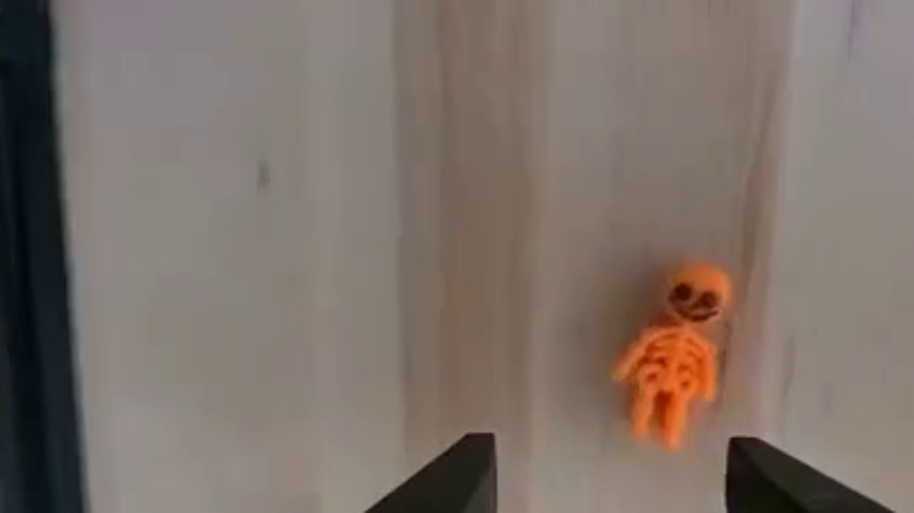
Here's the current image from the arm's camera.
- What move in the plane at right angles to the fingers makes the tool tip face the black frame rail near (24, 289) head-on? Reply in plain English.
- 12 cm left and 2 cm up to line up with the black frame rail near (24, 289).
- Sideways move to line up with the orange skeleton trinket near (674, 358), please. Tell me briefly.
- Should be 1 cm right.
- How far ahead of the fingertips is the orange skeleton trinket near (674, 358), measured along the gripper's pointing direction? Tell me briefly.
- 3 cm along the approach axis.
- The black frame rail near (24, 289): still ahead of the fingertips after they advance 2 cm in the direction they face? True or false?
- true
